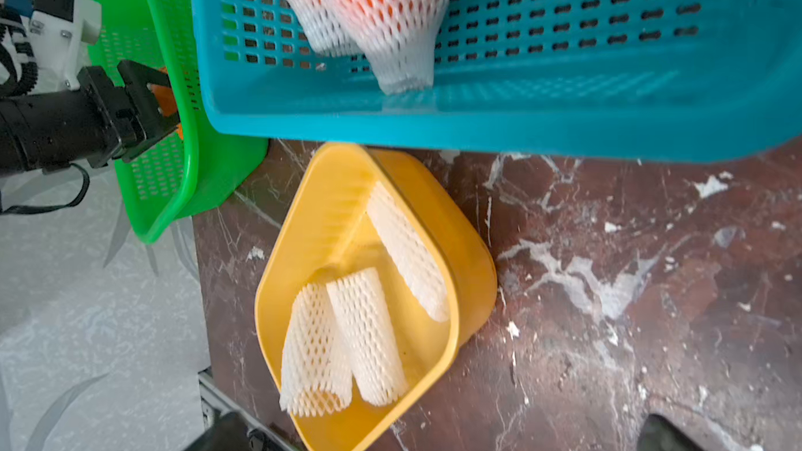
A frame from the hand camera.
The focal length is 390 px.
Query: In gripper-forward terms, how far away is the yellow tray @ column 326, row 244 from the tips?
Result: Approximately 0.243m.
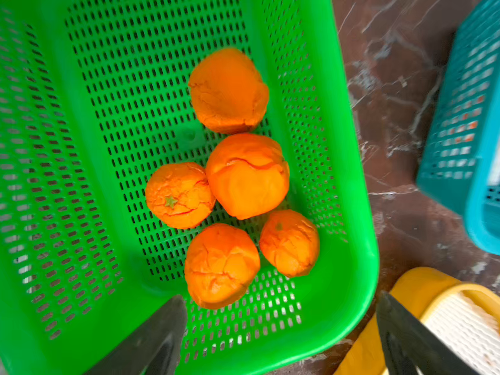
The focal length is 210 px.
Query: In gripper-forward terms, how far away is the green basket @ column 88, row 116 from the tips?
Result: Approximately 0.156m.
